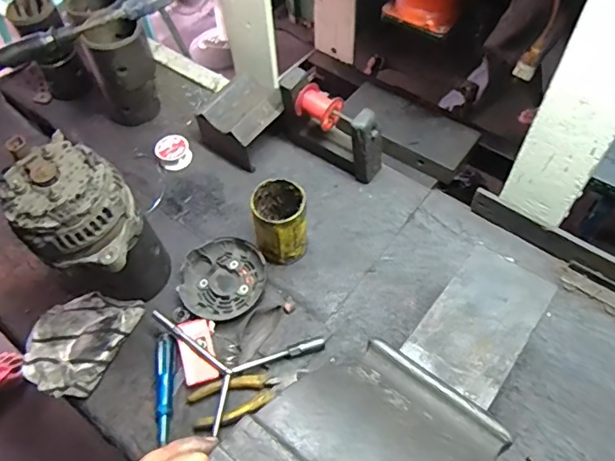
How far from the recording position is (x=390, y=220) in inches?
31.65

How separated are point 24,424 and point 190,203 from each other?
3.665 feet

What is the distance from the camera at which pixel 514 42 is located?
1.61 m

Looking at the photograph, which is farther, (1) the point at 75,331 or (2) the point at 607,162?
(2) the point at 607,162

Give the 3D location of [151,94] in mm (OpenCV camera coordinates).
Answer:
(-289, -251, 931)

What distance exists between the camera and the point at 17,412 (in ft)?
4.94

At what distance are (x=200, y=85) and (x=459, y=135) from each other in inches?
22.05

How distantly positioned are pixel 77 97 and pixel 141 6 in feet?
1.19

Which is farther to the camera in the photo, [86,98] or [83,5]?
[86,98]

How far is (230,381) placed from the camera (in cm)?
64.5

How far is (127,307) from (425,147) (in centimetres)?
69.7

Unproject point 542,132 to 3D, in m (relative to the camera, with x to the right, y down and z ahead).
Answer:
(0.359, -0.150, 0.767)

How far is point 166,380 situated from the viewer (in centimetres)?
65.2

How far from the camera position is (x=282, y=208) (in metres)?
0.76

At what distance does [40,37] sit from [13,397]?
1.22 meters

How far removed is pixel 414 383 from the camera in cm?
46.5

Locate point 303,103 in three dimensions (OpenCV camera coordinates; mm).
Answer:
(-6, -198, 783)

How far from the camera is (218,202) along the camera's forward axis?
2.742 feet

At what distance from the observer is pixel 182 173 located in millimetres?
880

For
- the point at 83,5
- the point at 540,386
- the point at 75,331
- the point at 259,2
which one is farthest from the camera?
the point at 259,2

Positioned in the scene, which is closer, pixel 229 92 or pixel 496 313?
pixel 496 313

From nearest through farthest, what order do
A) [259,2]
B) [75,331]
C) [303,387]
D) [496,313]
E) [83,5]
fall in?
[303,387] < [496,313] < [75,331] < [83,5] < [259,2]

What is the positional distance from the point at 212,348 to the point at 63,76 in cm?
63.8
